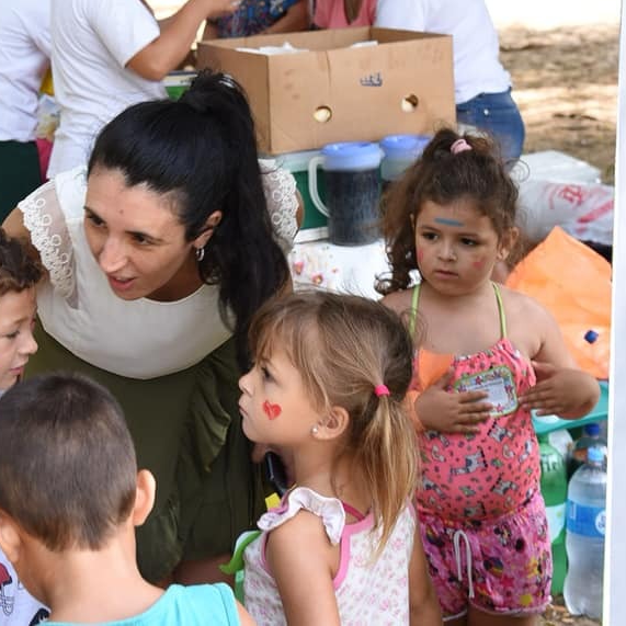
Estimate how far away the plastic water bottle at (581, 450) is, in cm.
318.8
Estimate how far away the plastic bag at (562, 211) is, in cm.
428.5
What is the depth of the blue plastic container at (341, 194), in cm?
325.2
